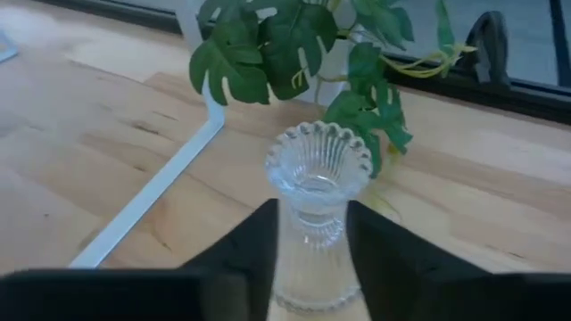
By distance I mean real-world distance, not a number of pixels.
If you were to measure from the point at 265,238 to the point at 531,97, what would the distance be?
0.275 metres

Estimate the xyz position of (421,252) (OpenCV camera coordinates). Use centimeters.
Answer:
(3.0, 2.0, 6.5)

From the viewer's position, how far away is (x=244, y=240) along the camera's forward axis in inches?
2.80

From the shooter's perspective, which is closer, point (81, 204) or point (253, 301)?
point (253, 301)

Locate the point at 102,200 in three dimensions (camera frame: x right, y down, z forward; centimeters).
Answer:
(-13.6, 2.7, 21.2)

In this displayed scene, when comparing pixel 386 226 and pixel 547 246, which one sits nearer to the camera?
pixel 386 226

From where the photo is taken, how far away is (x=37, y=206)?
0.211m

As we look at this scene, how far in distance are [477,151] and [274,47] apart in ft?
0.559

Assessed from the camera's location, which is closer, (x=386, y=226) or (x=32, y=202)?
(x=386, y=226)

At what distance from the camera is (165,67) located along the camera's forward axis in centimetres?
32.1

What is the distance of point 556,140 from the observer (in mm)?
221

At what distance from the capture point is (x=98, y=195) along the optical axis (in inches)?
8.43

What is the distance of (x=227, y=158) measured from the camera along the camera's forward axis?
0.231m

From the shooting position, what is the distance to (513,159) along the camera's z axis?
0.213 m

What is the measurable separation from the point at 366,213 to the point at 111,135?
249 mm

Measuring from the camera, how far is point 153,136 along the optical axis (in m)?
0.251

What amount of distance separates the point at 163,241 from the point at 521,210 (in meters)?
0.232
